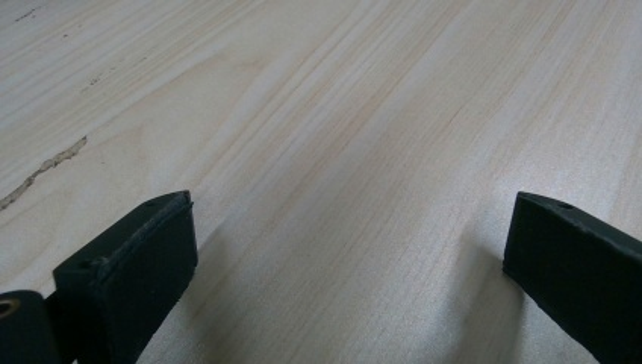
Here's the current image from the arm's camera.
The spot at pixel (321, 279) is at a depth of 102 mm.
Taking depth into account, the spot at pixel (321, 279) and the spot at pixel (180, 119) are 82 mm apart.
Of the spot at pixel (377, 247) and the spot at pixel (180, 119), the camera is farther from the spot at pixel (180, 119).
